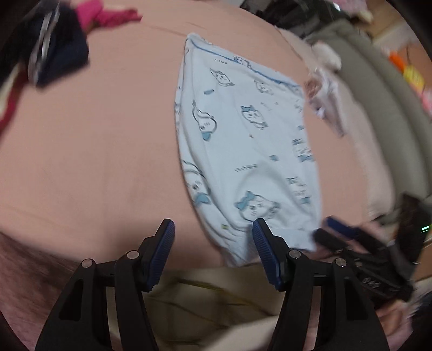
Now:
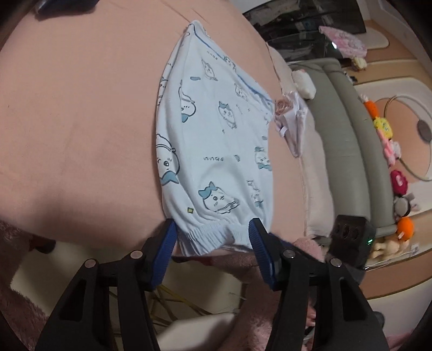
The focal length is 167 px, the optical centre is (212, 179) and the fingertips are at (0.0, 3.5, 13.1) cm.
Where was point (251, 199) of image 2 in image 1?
[295, 198]
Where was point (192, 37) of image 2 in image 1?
[193, 52]
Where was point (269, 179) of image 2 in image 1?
[314, 170]
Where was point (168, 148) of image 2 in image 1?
[194, 171]
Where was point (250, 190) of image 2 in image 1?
[293, 188]
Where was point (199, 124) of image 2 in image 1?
[223, 137]
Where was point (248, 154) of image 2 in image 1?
[286, 150]
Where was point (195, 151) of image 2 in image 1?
[224, 166]
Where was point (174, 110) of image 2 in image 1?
[192, 133]
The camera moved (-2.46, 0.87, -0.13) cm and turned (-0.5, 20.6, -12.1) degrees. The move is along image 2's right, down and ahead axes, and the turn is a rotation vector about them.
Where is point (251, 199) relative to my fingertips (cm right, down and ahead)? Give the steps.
Match in image 1: (295, 198)
Lens distortion: too large to triangulate
Depth ≈ 19.5 cm
Right of the camera ≈ 4.7 cm
Down from the camera ≈ 2.4 cm
From the fingertips = (right, down, depth) - fingertips = (4.7, 2.4, 19.5) - (0.0, 3.5, 13.1) = (4.7, -1.1, 6.4) cm
Is that point where the fingertips would close? no
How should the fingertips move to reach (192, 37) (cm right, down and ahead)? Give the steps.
Match in image 1: (193, 52)
Lens distortion: too large to triangulate
Depth ≈ 17.9 cm
Right of the camera ≈ -3.0 cm
Down from the camera ≈ -21.0 cm
From the fingertips = (right, down, depth) - fingertips = (-3.0, -21.0, 17.9) - (0.0, 3.5, 13.1) = (-3.0, -24.5, 4.8) cm
Is that point where the fingertips would close? no
